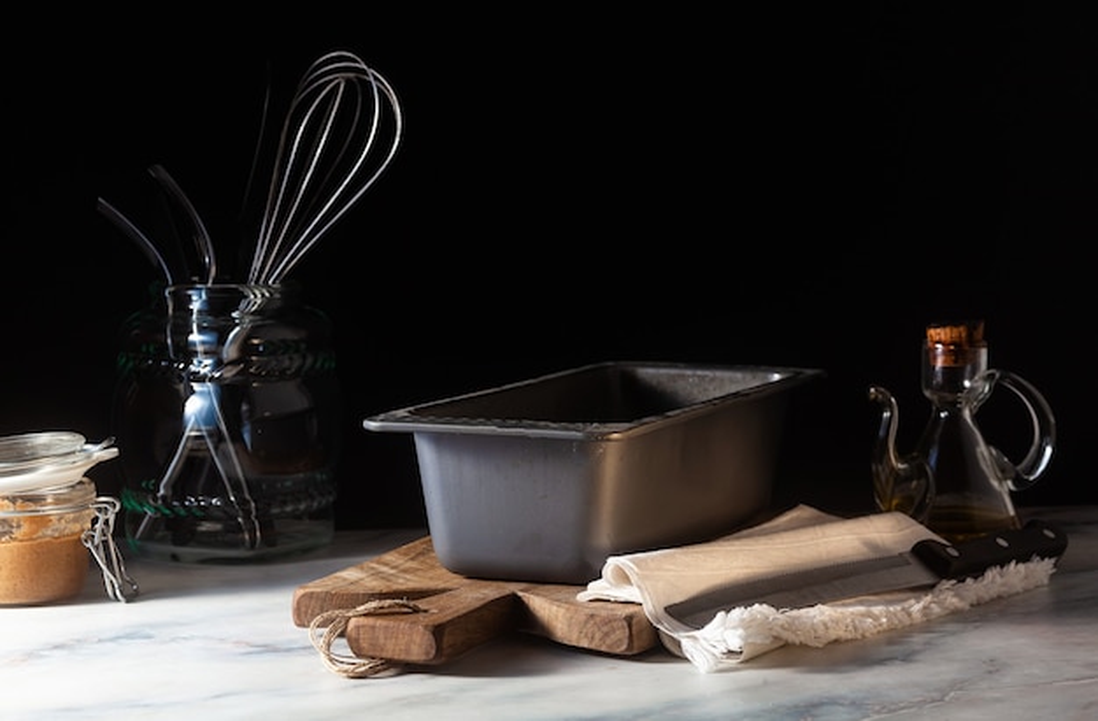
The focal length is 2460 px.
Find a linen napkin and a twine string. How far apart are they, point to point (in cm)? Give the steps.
Linen napkin: pixel (791, 555), depth ≈ 112.9 cm
Twine string: pixel (339, 627), depth ≈ 107.2 cm
Offset across the image ≈ 20.4 cm
Depth offset = 112.9 − 107.2 = 5.7 cm
Distance = √(offset across the image² + depth offset²) = √(20.4² + 5.7²) = 21.2 cm
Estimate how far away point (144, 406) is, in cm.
125.9
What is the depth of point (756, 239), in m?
1.376
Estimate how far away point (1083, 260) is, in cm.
137.2
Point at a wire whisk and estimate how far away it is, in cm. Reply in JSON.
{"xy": [325, 158], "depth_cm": 134.7}
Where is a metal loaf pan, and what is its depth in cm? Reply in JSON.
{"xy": [595, 464], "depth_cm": 110.4}
